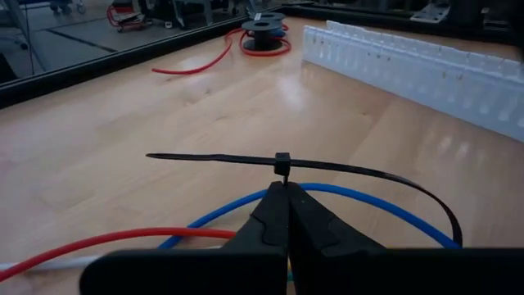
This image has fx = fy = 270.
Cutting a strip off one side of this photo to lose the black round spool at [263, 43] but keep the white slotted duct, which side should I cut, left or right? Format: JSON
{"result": "left"}
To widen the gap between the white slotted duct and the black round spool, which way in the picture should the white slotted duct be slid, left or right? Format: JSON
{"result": "right"}
